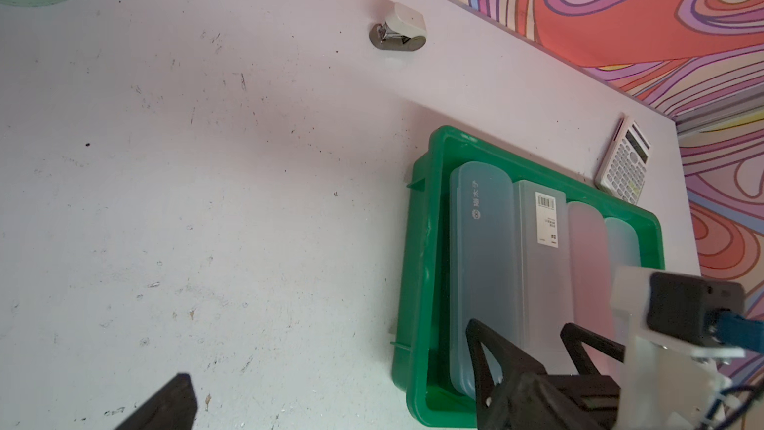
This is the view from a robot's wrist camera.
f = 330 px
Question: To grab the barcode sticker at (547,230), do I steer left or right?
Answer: right

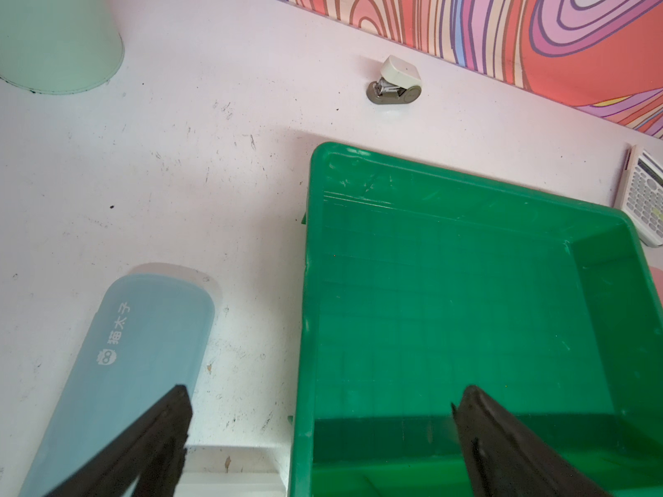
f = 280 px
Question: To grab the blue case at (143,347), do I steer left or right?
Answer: left

